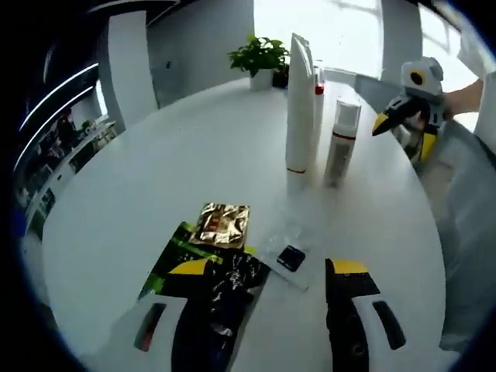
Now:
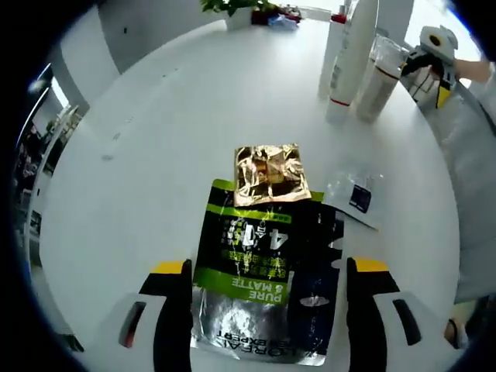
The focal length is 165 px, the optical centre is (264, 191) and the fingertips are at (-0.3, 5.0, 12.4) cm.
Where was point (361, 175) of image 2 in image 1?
[299, 238]
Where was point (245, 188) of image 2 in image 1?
[199, 232]
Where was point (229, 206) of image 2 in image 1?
[185, 241]
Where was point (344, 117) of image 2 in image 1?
[303, 184]
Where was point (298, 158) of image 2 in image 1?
[245, 218]
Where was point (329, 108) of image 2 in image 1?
[288, 176]
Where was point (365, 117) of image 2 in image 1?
[330, 182]
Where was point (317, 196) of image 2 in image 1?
[249, 249]
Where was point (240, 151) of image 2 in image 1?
[208, 205]
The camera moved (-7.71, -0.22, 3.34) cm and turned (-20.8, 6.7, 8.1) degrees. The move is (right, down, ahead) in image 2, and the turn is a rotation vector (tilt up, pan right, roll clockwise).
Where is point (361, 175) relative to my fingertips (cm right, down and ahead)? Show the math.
Match in image 1: (299, 238)
Lens distortion: too large to triangulate
Estimated depth ≈ 14.7 cm
Right of the camera ≈ 10.0 cm
Down from the camera ≈ -1.6 cm
Offset = (right, down, depth) − fingertips = (10.0, -1.6, 14.7) − (-0.3, 5.0, 12.4) = (10.3, -6.6, 2.3) cm
Between the fingers? no
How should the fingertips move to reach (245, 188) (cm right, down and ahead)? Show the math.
Match in image 1: (199, 232)
Lens distortion: too large to triangulate
Estimated depth ≈ 14.2 cm
Right of the camera = (x − centre x) × depth ÷ focal length = (245 − 264) × 14.2 ÷ 165 = -1.6 cm
Down from the camera = (y − centre y) × depth ÷ focal length = (188 − 191) × 14.2 ÷ 165 = -0.3 cm
Offset = (right, down, depth) − fingertips = (-1.6, -0.3, 14.2) − (-0.3, 5.0, 12.4) = (-1.3, -5.3, 1.8) cm
Between the fingers? no
